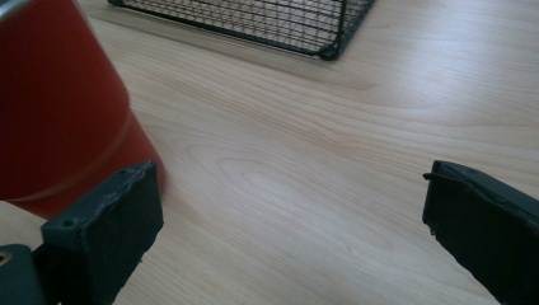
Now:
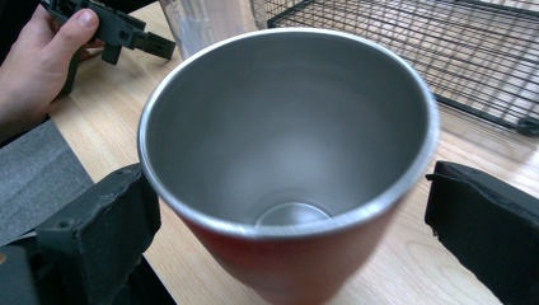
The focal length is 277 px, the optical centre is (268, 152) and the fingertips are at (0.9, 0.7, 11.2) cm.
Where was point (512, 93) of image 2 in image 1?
[307, 25]
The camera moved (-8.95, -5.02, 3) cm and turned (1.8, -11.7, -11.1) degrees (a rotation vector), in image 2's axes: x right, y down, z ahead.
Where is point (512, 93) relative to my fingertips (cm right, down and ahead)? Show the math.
Match in image 1: (307, 25)
Lens distortion: small
Corrected for the turn = (307, 25) rotated by (-1.8, 11.7, 11.1) degrees = (391, 44)
Shift in x = 391 - 512 = -121 px
Pixels from centre = 391 - 268 = 123 px
Depth = (focal length * move right - pixels from centre * move ahead) / shift = (277 * (-8.95) - 123 * 3) / (-121) = (-2479.15 - 369) / (-121) = -2848.15 / (-121) = 23.5 cm
Right of the camera: about 20.9 cm
Down from the camera: about -5.1 cm
Offset = (right, down, depth) - fingertips = (20.9, -5.1, 23.5) - (0.9, 0.7, 11.2) = (20.0, -5.8, 12.3) cm
Would closing now pinch that exact spot? no
